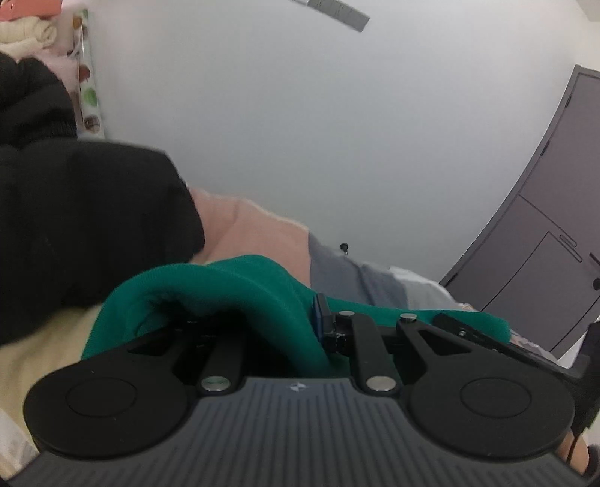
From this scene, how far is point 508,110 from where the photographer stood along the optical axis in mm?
1034

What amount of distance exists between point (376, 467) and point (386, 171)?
1299 mm

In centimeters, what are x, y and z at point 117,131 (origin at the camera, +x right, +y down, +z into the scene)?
(-82.6, -47.6, 102.6)

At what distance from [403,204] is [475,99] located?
66.6cm

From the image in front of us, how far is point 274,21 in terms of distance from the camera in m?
0.852

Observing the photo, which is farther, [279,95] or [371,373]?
[279,95]

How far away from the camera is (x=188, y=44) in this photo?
864 mm

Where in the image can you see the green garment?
(233, 285)

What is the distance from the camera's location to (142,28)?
78.3 cm

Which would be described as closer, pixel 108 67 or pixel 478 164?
pixel 108 67

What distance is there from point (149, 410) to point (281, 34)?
46.26 inches

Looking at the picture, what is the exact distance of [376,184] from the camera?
4.141 ft

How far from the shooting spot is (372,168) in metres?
1.220

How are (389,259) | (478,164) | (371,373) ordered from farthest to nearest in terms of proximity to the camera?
1. (389,259)
2. (478,164)
3. (371,373)

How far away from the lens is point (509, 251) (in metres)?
1.288

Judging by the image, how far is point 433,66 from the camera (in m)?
0.959

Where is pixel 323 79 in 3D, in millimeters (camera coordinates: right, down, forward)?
(100, -626, 1002)

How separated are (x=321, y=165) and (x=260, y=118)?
335 mm
